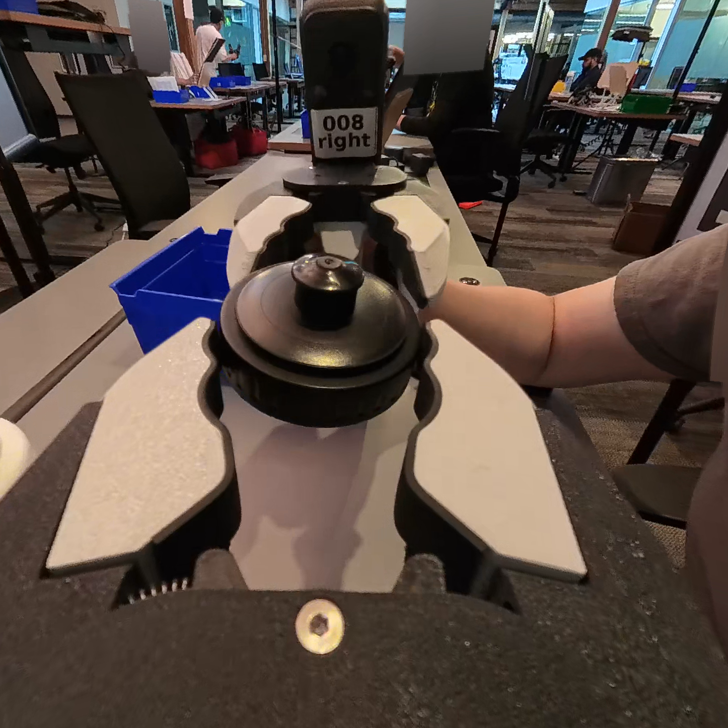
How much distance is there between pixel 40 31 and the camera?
1.654 meters

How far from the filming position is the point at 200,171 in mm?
4191

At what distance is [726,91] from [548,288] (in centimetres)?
182.3

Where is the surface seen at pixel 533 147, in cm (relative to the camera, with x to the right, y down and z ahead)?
(172.5, -228.4, 428.7)

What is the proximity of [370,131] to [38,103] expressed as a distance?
3.456 meters

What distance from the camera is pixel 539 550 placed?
2.64 inches

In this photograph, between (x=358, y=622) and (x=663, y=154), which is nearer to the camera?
(x=358, y=622)

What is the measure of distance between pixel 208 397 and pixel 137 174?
1.455m

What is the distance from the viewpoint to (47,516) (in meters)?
0.061

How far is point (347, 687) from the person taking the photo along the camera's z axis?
4.6cm

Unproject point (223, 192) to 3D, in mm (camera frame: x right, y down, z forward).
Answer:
(-441, -530, 1167)

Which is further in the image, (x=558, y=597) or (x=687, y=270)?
(x=687, y=270)

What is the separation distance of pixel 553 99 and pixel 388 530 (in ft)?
18.108

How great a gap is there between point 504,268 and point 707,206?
1.929 m

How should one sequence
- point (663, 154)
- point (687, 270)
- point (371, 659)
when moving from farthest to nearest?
point (663, 154) > point (687, 270) > point (371, 659)

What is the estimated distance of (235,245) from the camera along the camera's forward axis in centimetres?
16.5

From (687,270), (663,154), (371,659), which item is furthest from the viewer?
(663,154)

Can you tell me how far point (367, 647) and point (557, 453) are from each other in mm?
54

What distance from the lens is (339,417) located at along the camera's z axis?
0.114 metres

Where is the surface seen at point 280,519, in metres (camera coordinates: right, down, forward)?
(-0.072, 0.125, 0.327)

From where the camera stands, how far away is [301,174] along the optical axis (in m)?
0.232

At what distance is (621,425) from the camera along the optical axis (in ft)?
4.994
